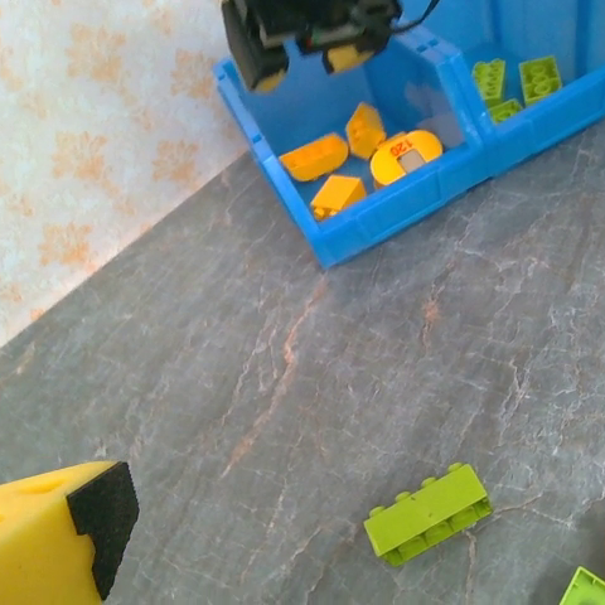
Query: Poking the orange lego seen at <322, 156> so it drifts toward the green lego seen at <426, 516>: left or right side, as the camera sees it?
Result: left
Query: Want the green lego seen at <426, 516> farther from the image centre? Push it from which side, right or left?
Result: left
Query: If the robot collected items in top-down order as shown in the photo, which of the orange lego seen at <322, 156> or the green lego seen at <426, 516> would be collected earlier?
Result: the orange lego
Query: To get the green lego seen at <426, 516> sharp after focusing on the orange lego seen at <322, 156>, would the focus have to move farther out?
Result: no
